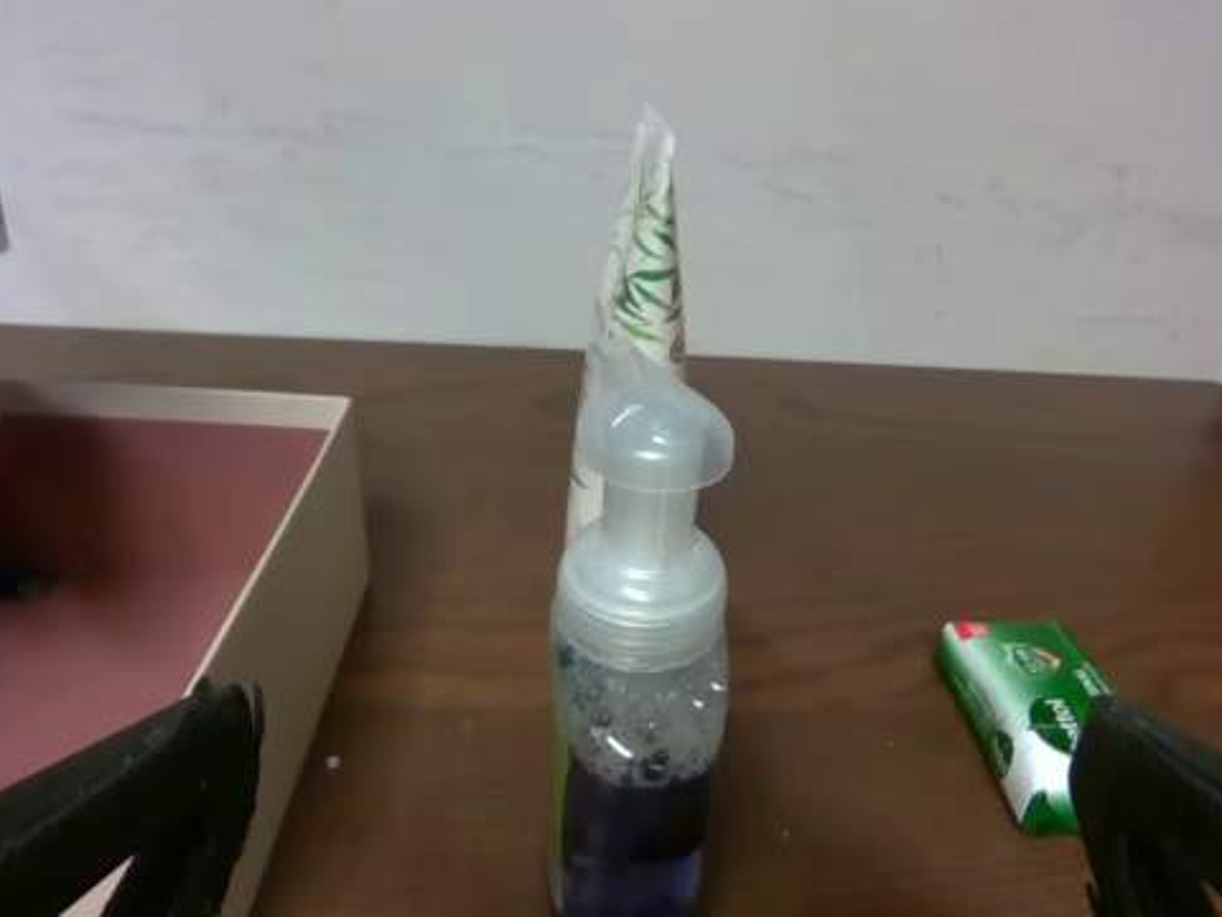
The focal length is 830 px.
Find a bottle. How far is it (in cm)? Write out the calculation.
Location: (637, 610)
Endpoints: (553, 627), (721, 632)
Size in pixels = √((721 - 553)² + (632 - 627)²) = 168 px
Actual size ≈ 4.0 cm
Distance = focal length · actual size / size in pixels = 830 · 4.0 / 168 = 19.8 cm
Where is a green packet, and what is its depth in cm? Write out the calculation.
Location: (1022, 676)
Endpoints: (980, 742), (1104, 682)
Size in pixels = √((1104 - 980)² + (742 - 682)²) = 138 px
Actual size ≈ 5.4 cm
Distance = focal length · actual size / size in pixels = 830 · 5.4 / 138 = 32.5 cm
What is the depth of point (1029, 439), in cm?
55.5
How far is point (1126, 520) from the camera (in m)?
0.48
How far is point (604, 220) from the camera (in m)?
0.56
